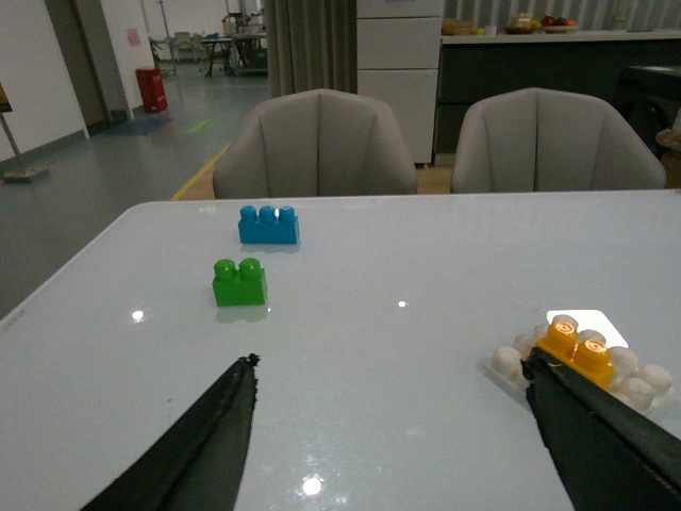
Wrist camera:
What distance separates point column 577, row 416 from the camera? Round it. 8 centimeters.
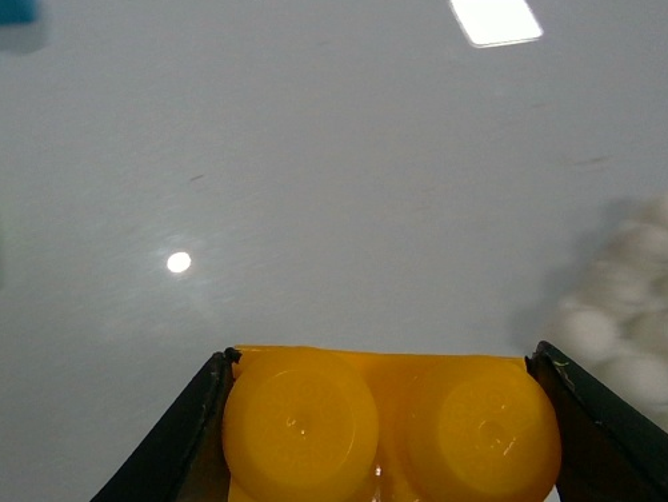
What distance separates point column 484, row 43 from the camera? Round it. 38 centimeters.
